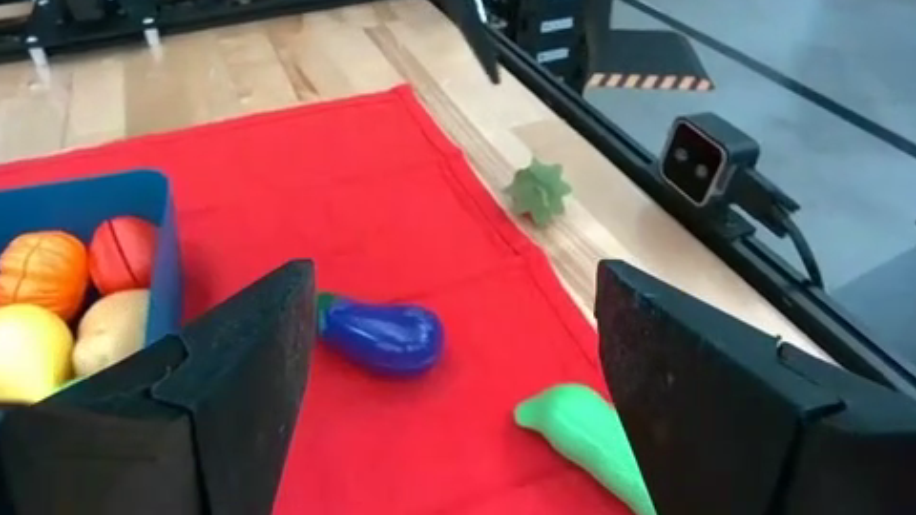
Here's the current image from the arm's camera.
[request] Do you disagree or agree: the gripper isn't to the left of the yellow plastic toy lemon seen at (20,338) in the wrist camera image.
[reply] Agree
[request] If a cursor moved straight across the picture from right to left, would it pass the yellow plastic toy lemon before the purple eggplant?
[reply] No
